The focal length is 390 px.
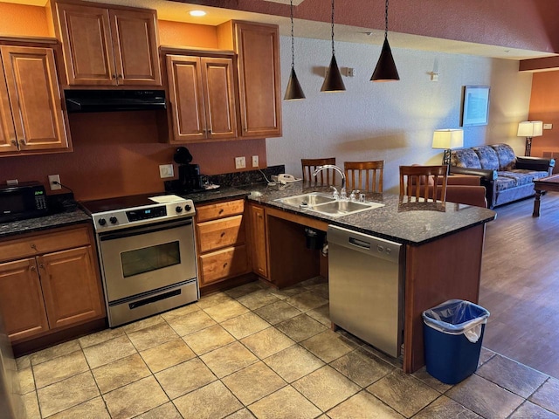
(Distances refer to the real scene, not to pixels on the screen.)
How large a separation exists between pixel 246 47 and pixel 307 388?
108 inches

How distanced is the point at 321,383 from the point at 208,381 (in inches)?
26.2

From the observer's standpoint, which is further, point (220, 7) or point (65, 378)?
point (220, 7)

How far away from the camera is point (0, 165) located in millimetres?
2832

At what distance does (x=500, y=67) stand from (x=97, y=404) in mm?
7712

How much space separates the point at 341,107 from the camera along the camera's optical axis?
15.0 ft

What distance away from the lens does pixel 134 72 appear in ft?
9.57

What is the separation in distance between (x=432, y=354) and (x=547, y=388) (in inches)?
24.1

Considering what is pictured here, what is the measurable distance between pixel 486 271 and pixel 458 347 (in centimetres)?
193

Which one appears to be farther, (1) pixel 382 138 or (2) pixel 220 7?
(1) pixel 382 138

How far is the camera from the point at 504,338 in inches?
104

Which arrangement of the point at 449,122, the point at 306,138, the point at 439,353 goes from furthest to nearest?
the point at 449,122
the point at 306,138
the point at 439,353

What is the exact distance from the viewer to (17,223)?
8.46 feet

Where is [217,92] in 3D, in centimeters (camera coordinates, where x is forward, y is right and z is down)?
(332, -53, -100)

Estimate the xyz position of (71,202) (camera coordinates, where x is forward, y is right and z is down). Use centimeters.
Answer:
(310, -166, -5)

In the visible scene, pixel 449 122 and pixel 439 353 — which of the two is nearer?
pixel 439 353

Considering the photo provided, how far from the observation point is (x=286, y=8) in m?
3.26

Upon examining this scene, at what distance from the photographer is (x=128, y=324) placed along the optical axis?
298 centimetres

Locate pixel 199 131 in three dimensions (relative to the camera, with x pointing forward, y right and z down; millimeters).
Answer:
(3283, -676, -661)

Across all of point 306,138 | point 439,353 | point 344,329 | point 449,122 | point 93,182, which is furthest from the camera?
point 449,122

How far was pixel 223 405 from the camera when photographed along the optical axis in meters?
2.08

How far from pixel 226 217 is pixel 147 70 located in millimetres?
1317

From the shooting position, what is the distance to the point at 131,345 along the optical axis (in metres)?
2.70
